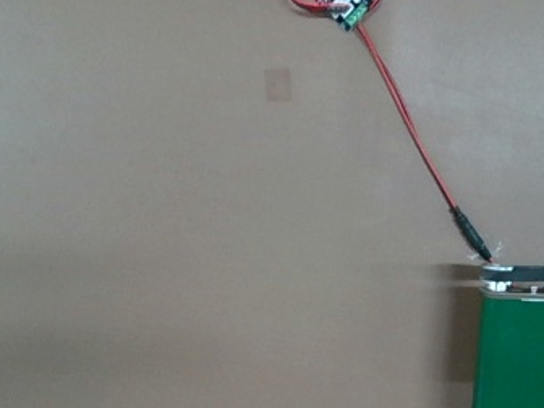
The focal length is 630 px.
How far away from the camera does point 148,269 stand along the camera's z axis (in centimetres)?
59.4

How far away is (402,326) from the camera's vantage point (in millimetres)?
598

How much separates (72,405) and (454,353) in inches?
14.77

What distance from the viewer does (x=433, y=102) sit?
1.914ft

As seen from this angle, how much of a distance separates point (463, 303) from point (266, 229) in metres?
0.204

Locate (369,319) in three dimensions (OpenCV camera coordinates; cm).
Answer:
(9.5, 11.2, 59.8)

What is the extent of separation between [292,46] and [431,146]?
0.158 m

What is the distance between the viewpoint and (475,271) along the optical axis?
23.38 inches

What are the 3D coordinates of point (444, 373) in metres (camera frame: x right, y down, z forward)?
(0.170, 0.167, 0.601)

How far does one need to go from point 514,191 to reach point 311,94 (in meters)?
0.213

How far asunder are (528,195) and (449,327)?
148 mm

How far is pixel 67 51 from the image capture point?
581 millimetres

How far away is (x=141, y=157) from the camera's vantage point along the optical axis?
58.7 cm

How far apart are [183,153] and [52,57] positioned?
14.4 centimetres

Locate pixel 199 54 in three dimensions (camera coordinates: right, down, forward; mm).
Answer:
(-65, -135, 581)

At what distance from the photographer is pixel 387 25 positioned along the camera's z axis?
0.578 meters

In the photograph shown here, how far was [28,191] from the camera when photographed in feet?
1.933

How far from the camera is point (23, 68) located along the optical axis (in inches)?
22.90
